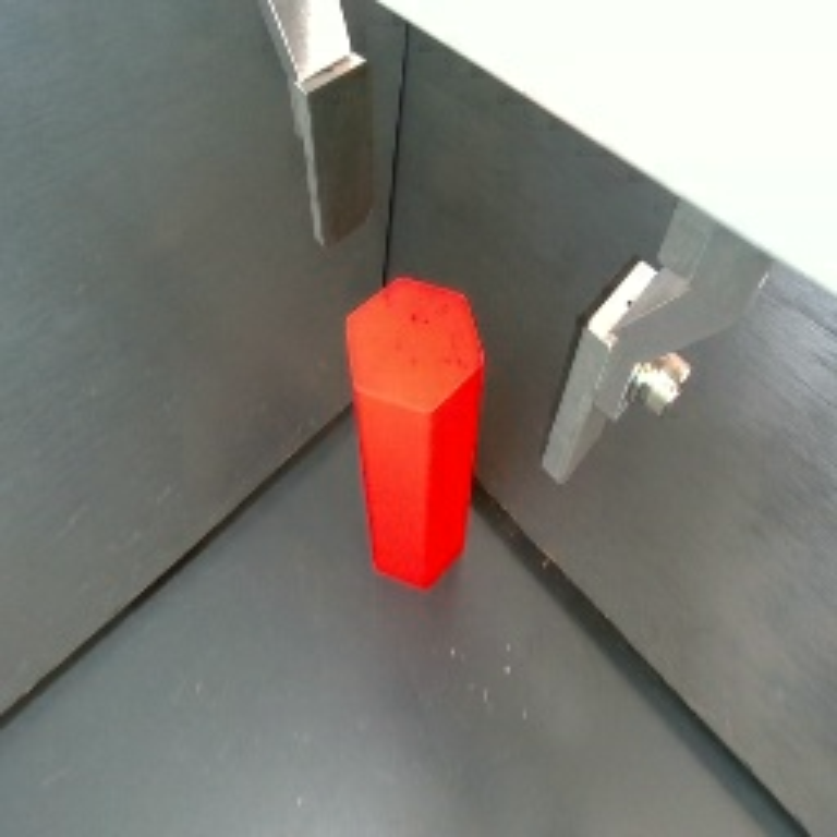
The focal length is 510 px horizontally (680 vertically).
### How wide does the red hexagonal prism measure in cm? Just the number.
4

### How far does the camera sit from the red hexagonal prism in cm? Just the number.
18

